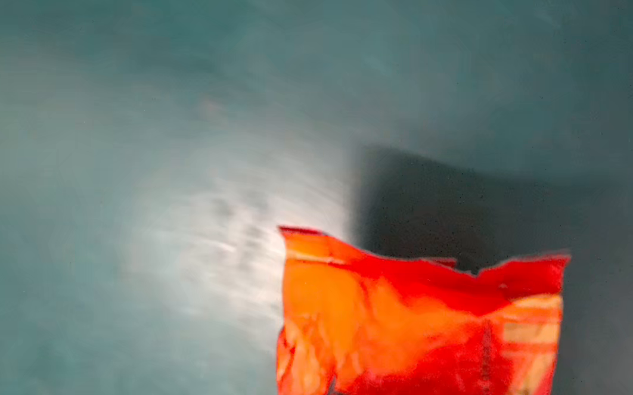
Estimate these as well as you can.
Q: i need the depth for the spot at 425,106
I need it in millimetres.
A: ~95 millimetres
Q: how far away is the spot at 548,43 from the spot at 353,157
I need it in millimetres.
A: ~52 millimetres
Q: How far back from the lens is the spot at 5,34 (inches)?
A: ~5.1 inches
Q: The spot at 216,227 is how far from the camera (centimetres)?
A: ~11.8 centimetres
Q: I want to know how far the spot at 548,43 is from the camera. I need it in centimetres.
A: ~8.4 centimetres
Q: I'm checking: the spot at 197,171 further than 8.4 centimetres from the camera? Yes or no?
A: yes
